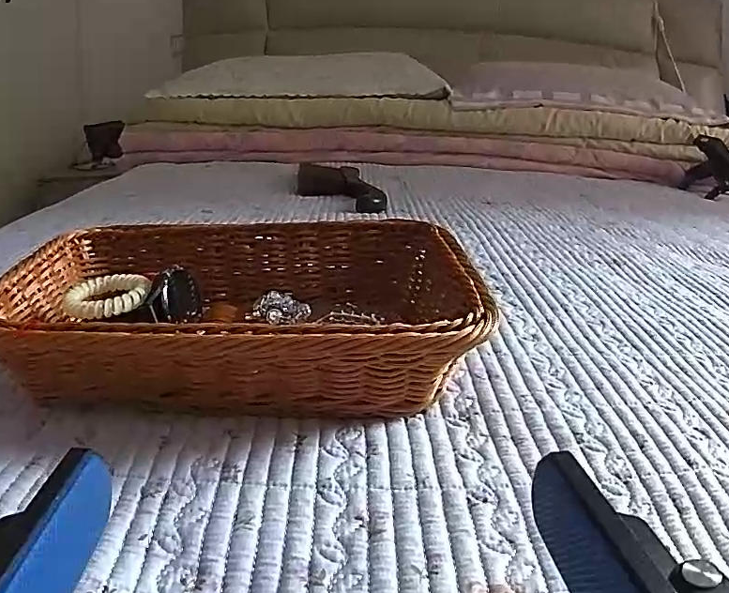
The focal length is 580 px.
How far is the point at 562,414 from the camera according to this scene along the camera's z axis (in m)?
0.303

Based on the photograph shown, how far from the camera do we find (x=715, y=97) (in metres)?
1.679

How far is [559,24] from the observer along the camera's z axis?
165.6cm

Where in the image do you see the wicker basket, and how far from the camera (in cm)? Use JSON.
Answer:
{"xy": [235, 372], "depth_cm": 27.4}

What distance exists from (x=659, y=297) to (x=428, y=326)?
33.5 centimetres

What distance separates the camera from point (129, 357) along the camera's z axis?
0.842ft

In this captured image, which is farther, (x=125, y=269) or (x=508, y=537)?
(x=125, y=269)

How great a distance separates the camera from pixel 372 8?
1658mm

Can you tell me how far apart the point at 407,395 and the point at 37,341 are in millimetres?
186

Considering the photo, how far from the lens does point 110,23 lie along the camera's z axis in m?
1.802

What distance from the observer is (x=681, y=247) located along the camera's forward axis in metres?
0.669

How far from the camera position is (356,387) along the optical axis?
285mm

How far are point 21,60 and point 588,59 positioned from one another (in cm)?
185.0

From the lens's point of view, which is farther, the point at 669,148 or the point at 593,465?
the point at 669,148

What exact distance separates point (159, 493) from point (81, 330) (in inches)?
3.33

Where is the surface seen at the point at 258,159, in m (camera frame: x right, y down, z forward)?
(-0.228, -0.297, 1.218)

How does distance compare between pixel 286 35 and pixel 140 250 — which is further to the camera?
pixel 286 35

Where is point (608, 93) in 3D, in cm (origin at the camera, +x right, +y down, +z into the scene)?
(59.7, -48.9, 125.3)
